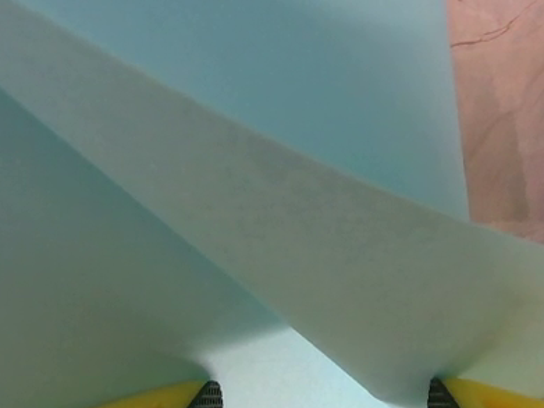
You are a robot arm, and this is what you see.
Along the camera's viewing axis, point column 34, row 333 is 7.3 centimeters out.
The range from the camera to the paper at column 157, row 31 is 6.7 centimeters.
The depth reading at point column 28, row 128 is 6.3 centimeters.
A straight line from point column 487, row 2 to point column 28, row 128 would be 7.9 centimeters long.
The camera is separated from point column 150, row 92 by 6.7 centimeters.
